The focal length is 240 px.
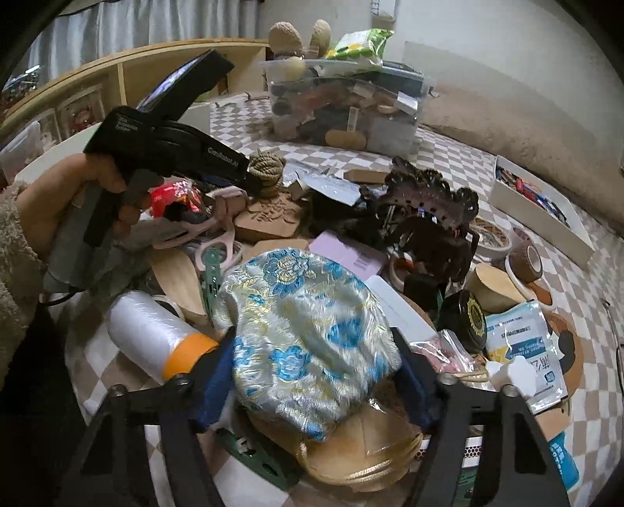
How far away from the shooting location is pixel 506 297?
0.529 feet

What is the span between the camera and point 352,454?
0.08m

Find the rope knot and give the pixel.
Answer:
(267, 170)

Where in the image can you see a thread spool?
(156, 335)

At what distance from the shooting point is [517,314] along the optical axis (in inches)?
5.82

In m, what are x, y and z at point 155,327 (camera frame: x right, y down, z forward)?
(-0.089, 0.033, 0.111)

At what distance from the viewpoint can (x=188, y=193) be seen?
0.25m

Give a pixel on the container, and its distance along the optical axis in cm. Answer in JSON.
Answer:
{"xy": [343, 105], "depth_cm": 41.5}

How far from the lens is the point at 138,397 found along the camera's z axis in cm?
6.1

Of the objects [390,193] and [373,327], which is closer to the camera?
[373,327]

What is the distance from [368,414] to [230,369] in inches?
2.62

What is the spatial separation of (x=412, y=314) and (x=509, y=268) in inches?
5.82

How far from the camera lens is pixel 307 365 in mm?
93

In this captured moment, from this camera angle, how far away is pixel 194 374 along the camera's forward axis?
0.08 m

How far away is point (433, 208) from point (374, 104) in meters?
0.36

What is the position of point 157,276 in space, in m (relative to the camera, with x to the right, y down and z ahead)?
(-0.117, 0.006, 0.153)

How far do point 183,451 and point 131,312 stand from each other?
4.22 inches

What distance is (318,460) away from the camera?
0.266 feet

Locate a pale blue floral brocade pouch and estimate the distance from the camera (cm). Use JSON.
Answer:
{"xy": [308, 331], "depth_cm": 10.4}

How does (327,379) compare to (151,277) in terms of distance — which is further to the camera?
(151,277)
